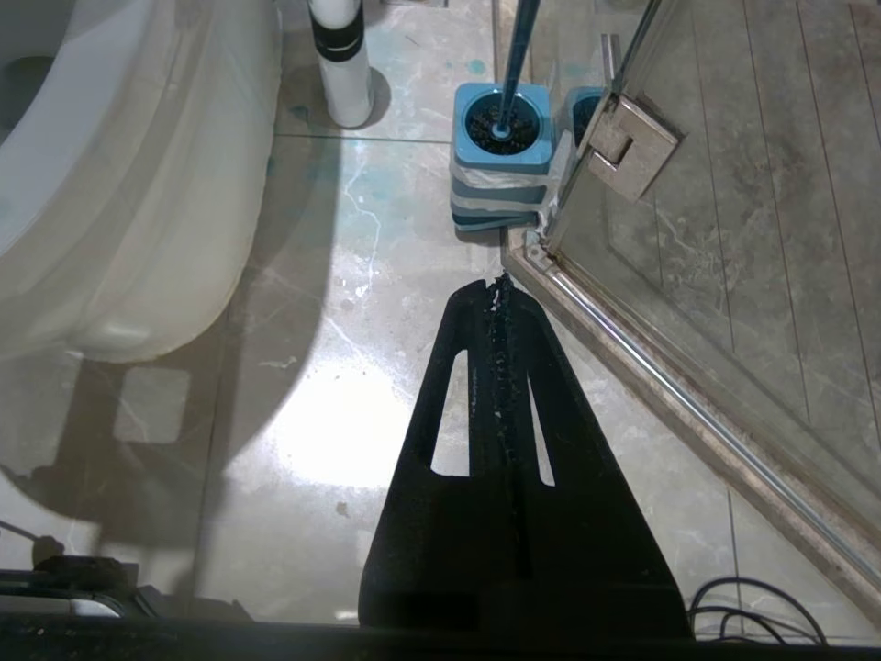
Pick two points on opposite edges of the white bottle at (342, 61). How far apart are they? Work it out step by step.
Real size ≈ 5.5 cm
Opposite edges: (319, 65), (367, 58)
Size in the image = √((367 − 319)² + (65 − 58)²) = 49 px
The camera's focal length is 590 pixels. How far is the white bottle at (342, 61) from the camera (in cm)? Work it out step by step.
Distance = focal length × real size ÷ size in the image = 590 × 5.5 ÷ 49 = 66.2 cm
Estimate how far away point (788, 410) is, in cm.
54.8
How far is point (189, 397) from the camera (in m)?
0.67
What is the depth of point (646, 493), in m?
0.63
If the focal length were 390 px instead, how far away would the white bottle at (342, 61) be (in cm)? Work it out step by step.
Distance = focal length × real size ÷ size in the image = 390 × 5.5 ÷ 49 = 43.8 cm
